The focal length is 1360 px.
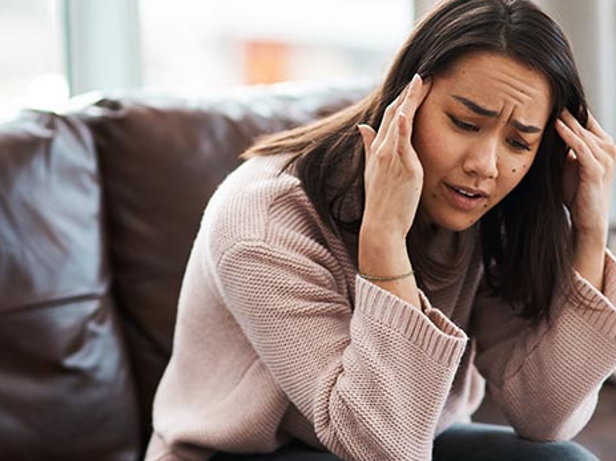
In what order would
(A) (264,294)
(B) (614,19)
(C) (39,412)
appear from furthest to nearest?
(B) (614,19)
(C) (39,412)
(A) (264,294)

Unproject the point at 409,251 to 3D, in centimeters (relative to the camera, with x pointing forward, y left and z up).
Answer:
(182, -13, -3)

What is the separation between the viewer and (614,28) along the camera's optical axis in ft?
10.5

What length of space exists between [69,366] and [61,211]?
0.25 m

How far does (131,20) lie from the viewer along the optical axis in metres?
2.90

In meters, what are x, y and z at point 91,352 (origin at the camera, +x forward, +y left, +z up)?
(2.15, 0.34, -0.19)

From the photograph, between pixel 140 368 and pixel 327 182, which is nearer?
pixel 327 182

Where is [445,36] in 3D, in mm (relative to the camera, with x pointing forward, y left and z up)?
(1713, -171, 243)

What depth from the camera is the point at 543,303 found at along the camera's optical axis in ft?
6.19

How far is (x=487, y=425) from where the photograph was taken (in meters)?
2.03

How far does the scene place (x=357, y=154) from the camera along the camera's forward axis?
176cm

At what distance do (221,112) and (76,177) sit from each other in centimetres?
31

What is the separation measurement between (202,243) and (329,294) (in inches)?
7.5

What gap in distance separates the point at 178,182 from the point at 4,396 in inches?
18.0

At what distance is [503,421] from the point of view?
7.48 feet

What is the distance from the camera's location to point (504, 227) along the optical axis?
6.29 feet

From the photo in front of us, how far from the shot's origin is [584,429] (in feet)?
7.29

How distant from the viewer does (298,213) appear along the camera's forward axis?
1743mm

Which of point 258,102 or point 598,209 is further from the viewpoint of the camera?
point 258,102

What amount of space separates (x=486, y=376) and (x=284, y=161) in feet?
1.45

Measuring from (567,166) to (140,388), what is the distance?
806 mm

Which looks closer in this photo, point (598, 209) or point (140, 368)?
point (598, 209)

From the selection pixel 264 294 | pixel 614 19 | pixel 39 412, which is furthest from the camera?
pixel 614 19
